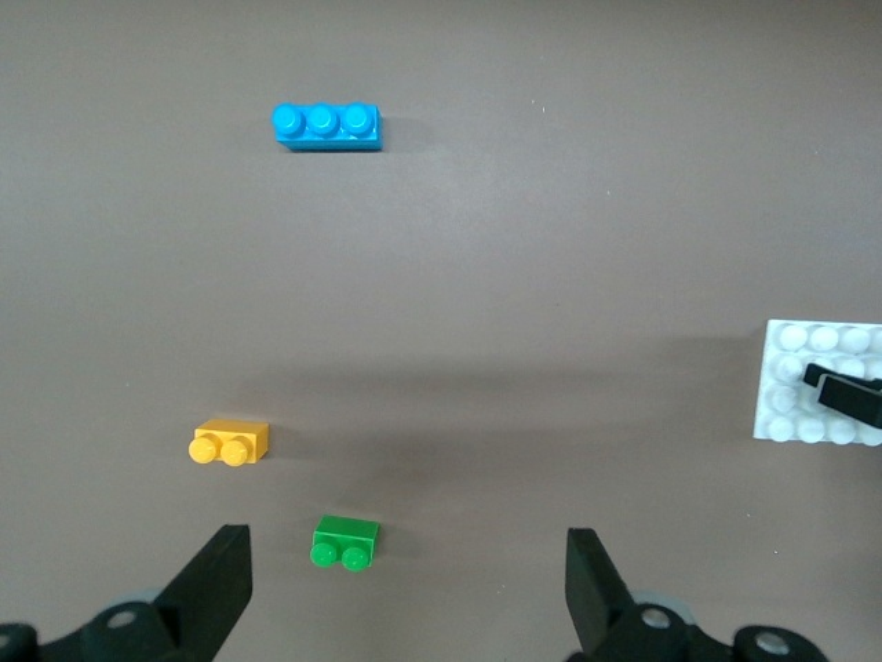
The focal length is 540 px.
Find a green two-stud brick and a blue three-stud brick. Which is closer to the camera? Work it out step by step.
Green two-stud brick: pixel (345, 542), depth ~ 54.4 cm
Blue three-stud brick: pixel (327, 124), depth ~ 48.0 cm
Depths: 48.0 < 54.4
Closer to the camera: blue three-stud brick
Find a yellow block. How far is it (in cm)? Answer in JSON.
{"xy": [229, 442], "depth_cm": 52.4}
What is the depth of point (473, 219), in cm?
53.9
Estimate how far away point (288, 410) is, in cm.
56.8
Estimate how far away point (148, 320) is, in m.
0.56
